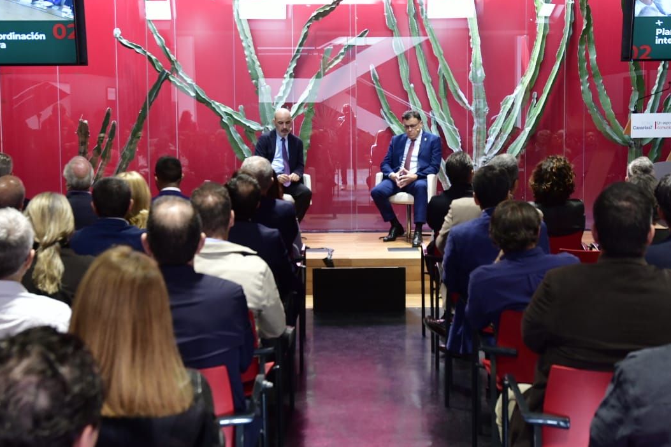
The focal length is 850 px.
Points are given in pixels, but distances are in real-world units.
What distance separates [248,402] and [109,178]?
4.93 feet

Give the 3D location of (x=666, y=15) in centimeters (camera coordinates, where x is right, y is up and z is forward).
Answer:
(256, 161, 645)

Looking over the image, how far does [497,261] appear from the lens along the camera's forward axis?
3.37 m

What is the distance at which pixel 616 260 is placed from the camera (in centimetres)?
257

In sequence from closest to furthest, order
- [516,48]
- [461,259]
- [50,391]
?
[50,391], [461,259], [516,48]

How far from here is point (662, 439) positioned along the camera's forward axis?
1.76 meters

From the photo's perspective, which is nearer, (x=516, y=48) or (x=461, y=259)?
(x=461, y=259)

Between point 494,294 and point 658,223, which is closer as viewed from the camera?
point 494,294

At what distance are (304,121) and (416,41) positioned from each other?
1.51 m

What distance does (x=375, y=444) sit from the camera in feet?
13.3

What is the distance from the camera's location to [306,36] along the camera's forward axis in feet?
30.0

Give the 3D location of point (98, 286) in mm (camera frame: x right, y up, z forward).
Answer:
(-518, -138, 1867)

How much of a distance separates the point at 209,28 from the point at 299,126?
4.71 feet

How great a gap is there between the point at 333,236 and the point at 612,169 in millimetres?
3156

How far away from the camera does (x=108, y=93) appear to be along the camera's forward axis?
9.23 m

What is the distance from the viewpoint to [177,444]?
72.1 inches

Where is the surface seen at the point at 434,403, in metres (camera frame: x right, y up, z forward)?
(0.54, -0.97, 4.60)

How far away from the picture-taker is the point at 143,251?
360 cm

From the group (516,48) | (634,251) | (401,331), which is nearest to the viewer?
(634,251)

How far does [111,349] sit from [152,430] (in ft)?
0.63

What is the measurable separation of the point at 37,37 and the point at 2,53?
0.30m

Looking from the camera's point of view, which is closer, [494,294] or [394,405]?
[494,294]

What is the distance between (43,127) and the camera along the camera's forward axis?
30.4 feet
